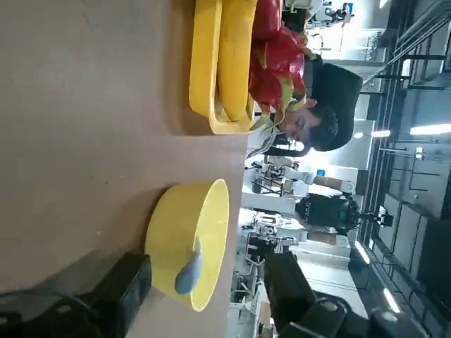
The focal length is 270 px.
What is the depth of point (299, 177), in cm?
223.3
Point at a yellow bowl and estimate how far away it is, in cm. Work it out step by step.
Position in the image: (192, 210)
Edge pixels: (174, 298), (197, 183)
Apparent size = sqrt((197 - 174)**2 + (298 - 183)**2) = 117 px
Physical size ~ 9.6 cm
Depth = focal length * physical size / apparent size = 270 * 9.6 / 117 = 22.2 cm
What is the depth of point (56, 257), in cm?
13.7
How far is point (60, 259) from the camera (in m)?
0.139
